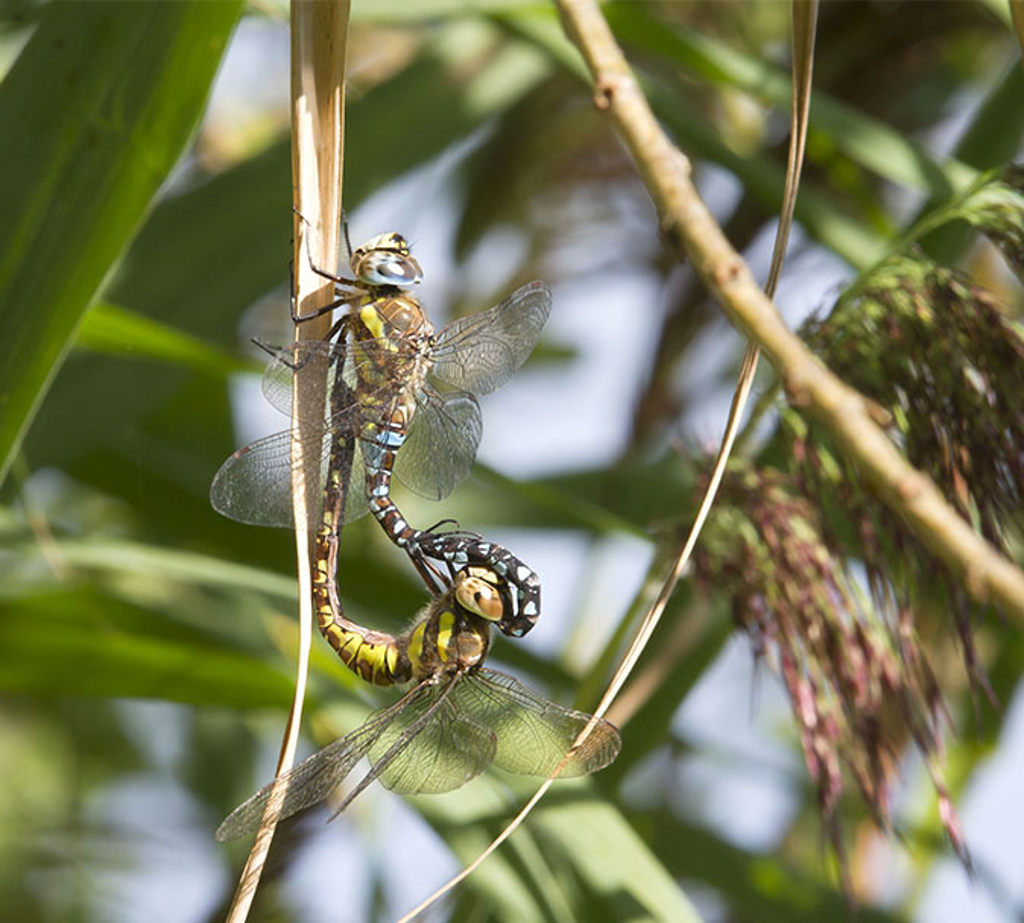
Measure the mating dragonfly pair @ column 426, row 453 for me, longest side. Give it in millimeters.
64 millimeters
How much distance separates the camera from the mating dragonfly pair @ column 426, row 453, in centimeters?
22.2 centimeters
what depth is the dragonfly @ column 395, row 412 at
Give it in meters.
0.215 meters
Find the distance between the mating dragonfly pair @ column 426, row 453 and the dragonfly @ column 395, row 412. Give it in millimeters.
9 millimeters
